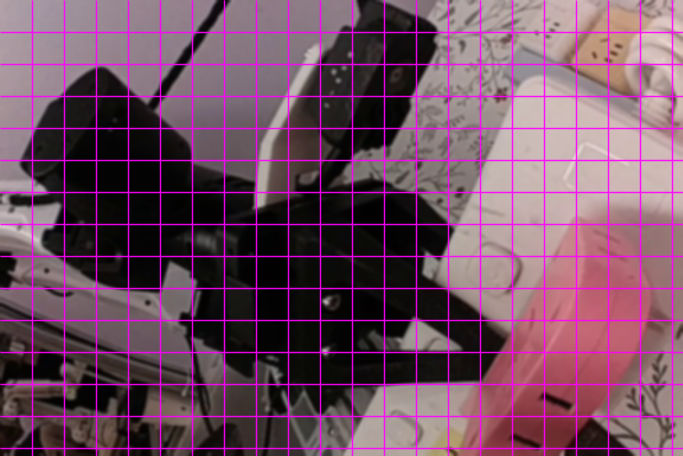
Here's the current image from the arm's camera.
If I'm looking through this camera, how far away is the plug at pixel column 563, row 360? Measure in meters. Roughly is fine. Roughly 0.09 metres.
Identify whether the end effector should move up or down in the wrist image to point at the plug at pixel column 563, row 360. Camera frame says up.
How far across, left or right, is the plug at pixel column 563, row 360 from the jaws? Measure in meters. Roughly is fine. Probably 0.03 metres right.
